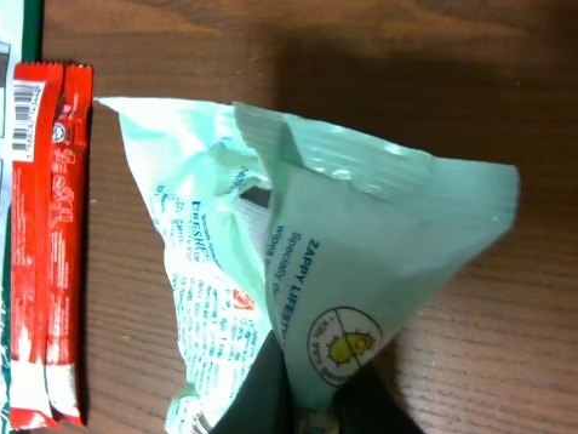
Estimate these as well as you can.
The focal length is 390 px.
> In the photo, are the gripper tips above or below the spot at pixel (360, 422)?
above
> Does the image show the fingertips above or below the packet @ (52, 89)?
below
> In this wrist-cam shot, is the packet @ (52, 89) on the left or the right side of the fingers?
left
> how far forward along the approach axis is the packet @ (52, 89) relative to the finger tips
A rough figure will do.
around 9cm
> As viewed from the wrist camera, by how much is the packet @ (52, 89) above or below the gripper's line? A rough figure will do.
5cm up
